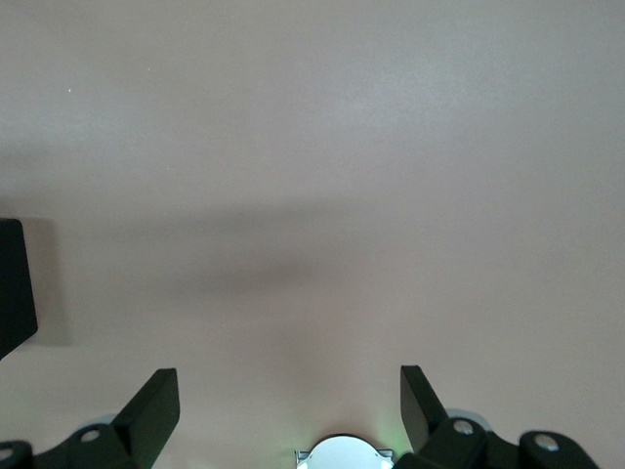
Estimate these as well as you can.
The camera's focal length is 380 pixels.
[INFO] pixel (240, 320) depth value: 685 mm
[INFO] sensor-to-pixel (468, 274) distance: 628 mm
[INFO] Euclidean pixel (468, 274)–pixel (368, 122): 298 mm
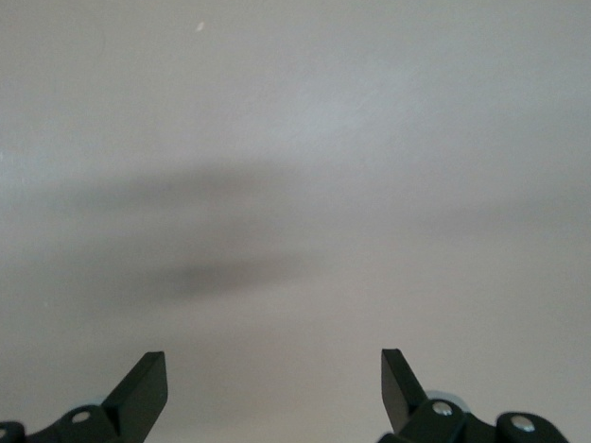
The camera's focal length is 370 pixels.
[INFO] pixel (178, 134) depth value: 361 mm
[INFO] sensor-to-pixel (435, 224) distance: 394 mm
[INFO] Euclidean pixel (145, 381)–pixel (435, 224): 339 mm
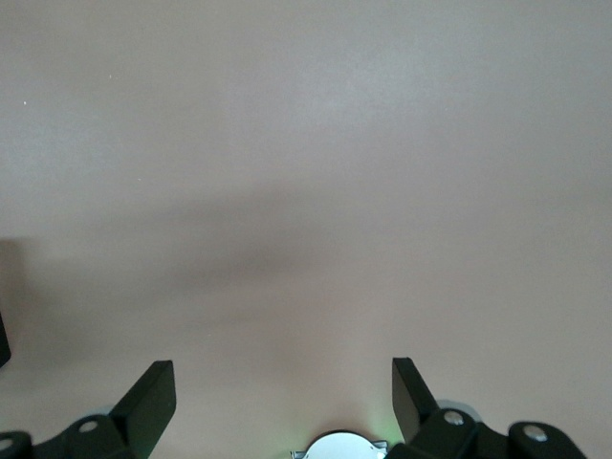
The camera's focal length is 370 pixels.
[INFO] pixel (158, 57) depth value: 543 mm
[INFO] sensor-to-pixel (102, 321) distance: 659 mm
[INFO] Euclidean pixel (247, 174)–pixel (288, 143): 81 mm
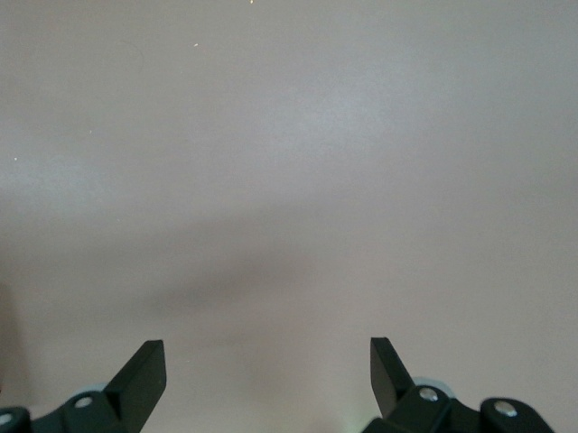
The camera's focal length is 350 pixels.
[INFO] pixel (351, 262) depth value: 627 mm
[INFO] sensor-to-pixel (120, 240) distance: 622 mm
[INFO] Euclidean pixel (367, 388)–pixel (483, 20): 678 mm
